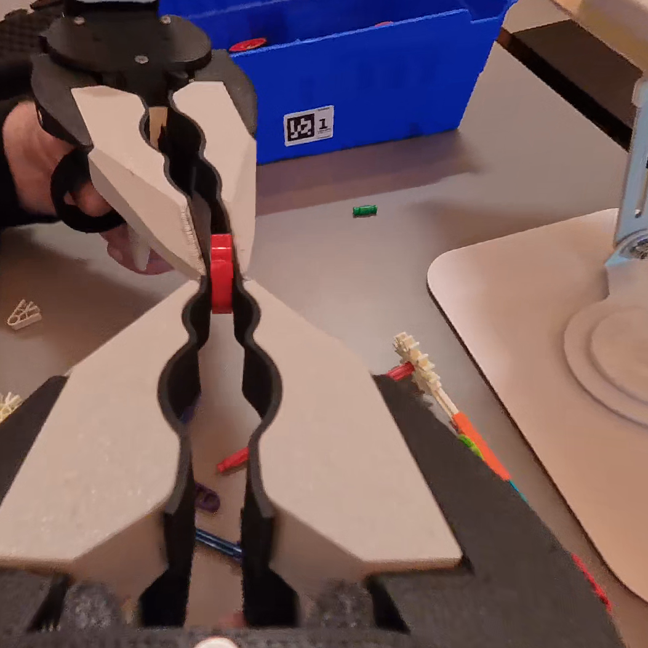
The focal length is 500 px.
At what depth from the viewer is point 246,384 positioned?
0.111 meters

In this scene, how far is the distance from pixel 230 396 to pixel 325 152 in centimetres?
24.4

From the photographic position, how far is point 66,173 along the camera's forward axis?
18.7 cm

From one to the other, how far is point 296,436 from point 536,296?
299 mm

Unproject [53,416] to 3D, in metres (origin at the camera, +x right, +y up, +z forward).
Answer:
(-0.046, -0.016, 0.077)

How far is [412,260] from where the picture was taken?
369 mm

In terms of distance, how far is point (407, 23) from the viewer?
358mm

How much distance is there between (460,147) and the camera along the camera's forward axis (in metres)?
0.443

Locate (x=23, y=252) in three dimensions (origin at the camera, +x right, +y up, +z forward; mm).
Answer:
(-247, 59, 363)

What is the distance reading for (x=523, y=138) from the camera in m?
0.449

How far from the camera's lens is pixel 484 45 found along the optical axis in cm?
39.2

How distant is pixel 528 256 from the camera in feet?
1.209

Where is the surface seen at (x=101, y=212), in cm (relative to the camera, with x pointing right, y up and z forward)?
(-9.9, 5.0, 20.3)

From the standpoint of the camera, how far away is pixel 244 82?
216mm

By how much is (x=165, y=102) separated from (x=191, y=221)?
94 millimetres
